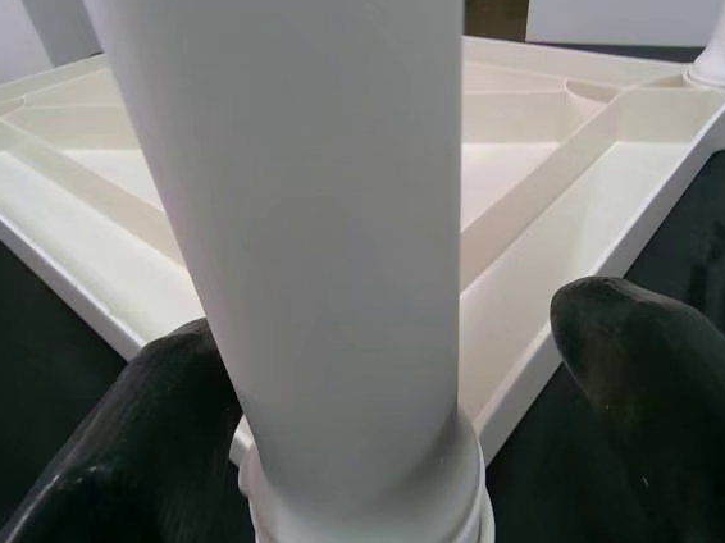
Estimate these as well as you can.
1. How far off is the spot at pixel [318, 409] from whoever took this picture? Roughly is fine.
Roughly 7 cm from the viewpoint.
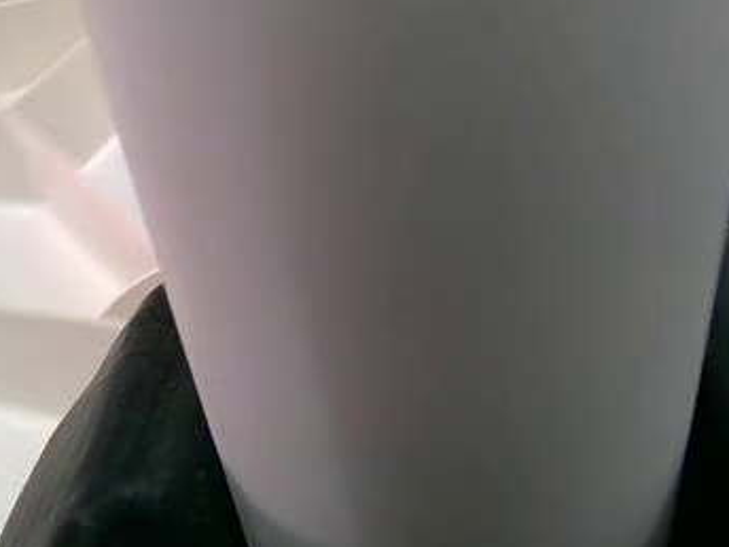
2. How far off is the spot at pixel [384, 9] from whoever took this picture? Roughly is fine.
Roughly 5 cm from the viewpoint.
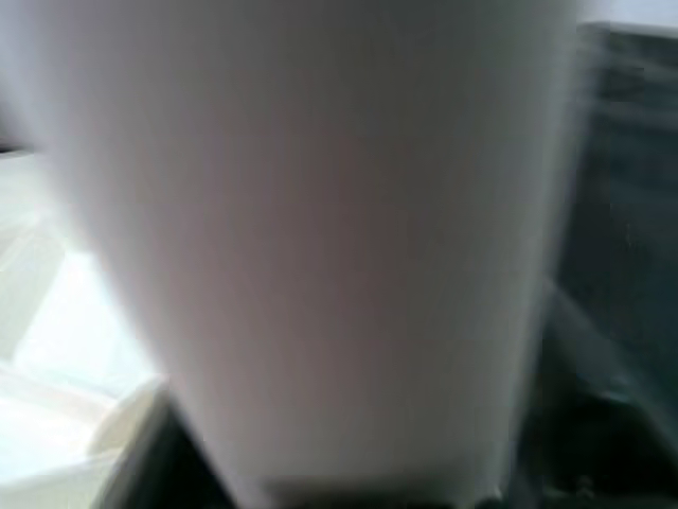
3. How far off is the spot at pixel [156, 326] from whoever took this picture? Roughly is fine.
Roughly 6 cm from the viewpoint.
